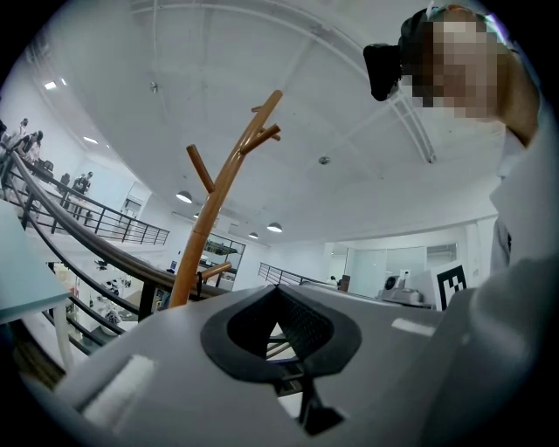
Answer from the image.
Q1. Point x=362, y=285 and the pole at pixel x=209, y=217: which is further from the camera? Tell me briefly.
A1. My answer is point x=362, y=285.

Q2. Of point x=394, y=200 and point x=339, y=252, which lies nearer to the camera? Tell me briefly.
A2. Point x=394, y=200, it seems.

Q3. how far apart point x=216, y=262 and point x=192, y=210
Measure in m. No need to be exact. Tell me briefly.
A3. ~2.9 meters

Q4. Report the depth value at point x=365, y=282. Measure in m. No need to be exact. Tell me briefly.
A4. I'd estimate 3.6 meters.

Q5. Which of these two is further from the camera: point x=331, y=187, point x=192, y=210? Tell me briefly.
A5. Point x=192, y=210 is further.

Q6. How much distance lies between point x=331, y=187 and the pole at pixel x=209, y=217, point to point? Measure in m. No need to be exact. Tell me briefly.
A6. Roughly 3.7 meters in a straight line.

Q7. Find the distance between point x=216, y=262 and the camera. Measure in m. No need to be exact. Tell me briefly.
A7. It's roughly 6.4 meters from the lens.

